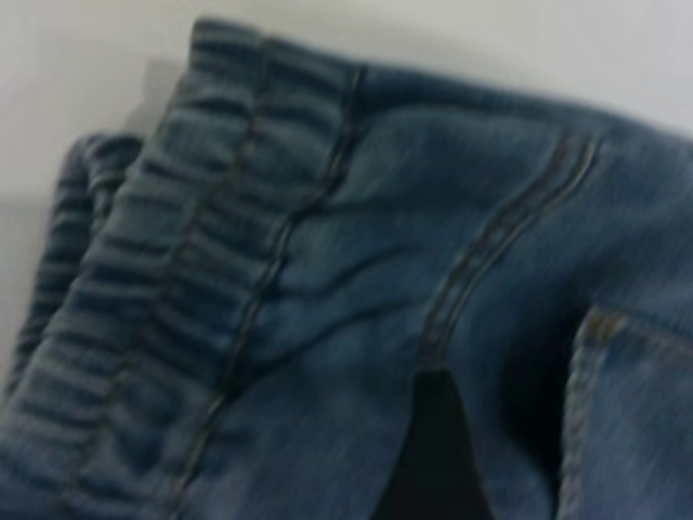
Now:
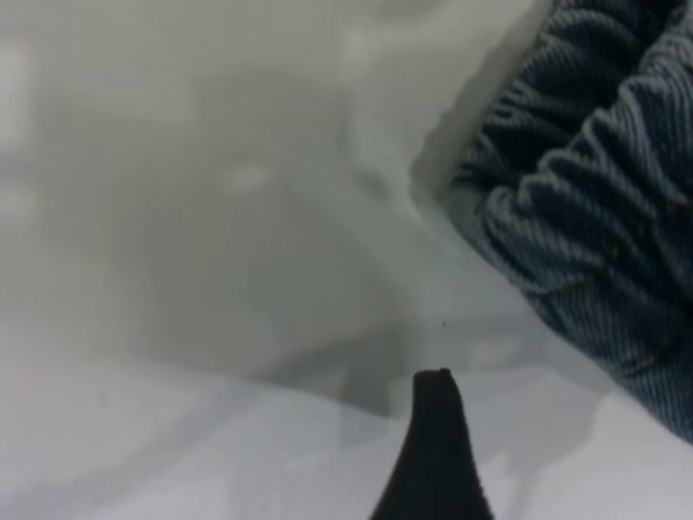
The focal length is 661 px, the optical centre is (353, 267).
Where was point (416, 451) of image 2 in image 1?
on the gripper
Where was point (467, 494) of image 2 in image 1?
on the gripper
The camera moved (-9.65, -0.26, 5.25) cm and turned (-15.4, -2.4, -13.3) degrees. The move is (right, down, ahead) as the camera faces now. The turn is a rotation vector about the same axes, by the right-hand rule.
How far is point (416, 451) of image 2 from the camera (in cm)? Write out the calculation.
Same point in image 1: it moves with the camera, so can't triangulate
Estimated depth ≈ 9.8 cm
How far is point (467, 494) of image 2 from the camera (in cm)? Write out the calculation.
Same point in image 1: it moves with the camera, so can't triangulate
Estimated depth ≈ 8.7 cm
